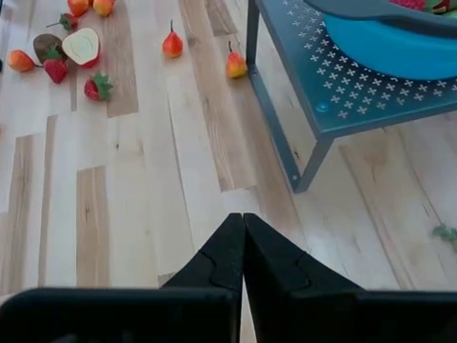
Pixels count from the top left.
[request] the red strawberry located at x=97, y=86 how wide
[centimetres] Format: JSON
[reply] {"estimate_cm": 3.3}
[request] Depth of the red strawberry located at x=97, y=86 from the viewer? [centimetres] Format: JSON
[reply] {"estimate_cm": 42.6}
